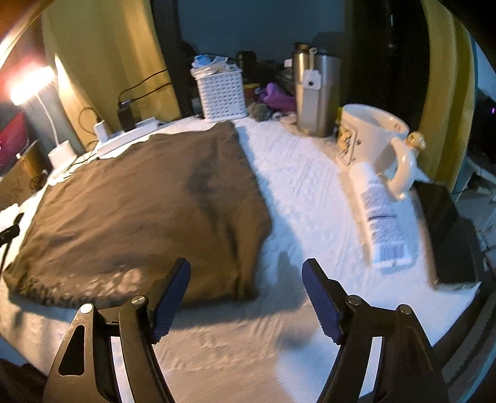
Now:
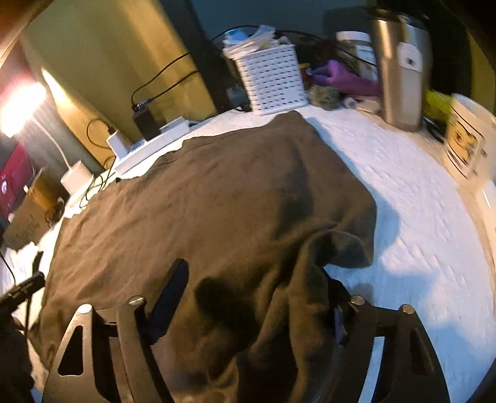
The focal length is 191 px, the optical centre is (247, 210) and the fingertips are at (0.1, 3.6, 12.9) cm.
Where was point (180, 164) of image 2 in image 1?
[143, 151]
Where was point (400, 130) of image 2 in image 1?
[308, 136]
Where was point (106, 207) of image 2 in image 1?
[86, 176]
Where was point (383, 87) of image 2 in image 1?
[297, 104]
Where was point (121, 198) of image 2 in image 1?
[99, 170]
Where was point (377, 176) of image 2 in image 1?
[265, 163]
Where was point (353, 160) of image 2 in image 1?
[254, 155]
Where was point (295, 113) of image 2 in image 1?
[229, 123]
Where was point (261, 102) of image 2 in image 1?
[211, 113]
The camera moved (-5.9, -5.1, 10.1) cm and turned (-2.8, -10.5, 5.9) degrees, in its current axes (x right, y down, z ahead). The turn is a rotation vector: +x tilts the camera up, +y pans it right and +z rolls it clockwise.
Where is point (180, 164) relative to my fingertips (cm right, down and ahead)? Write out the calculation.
In image 1: (143, 151)
Lens distortion: too large to triangulate
Depth ~ 24.4 cm
Right of the camera ~ -9.1 cm
Down from the camera ~ -6.3 cm
From the fingertips = (right, down, depth) - fingertips = (-9.1, -6.3, 24.4) - (0.1, 3.6, 12.9) = (-9.2, -9.9, 11.5) cm
Between the fingers? no
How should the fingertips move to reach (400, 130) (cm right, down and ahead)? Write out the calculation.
In image 1: (308, 136)
Lens distortion: too large to triangulate
Depth ~ 17.4 cm
Right of the camera ~ 20.4 cm
Down from the camera ~ -10.6 cm
From the fingertips = (right, down, depth) - fingertips = (20.4, -10.6, 17.4) - (0.1, 3.6, 12.9) = (20.3, -14.2, 4.5) cm
Between the fingers? no
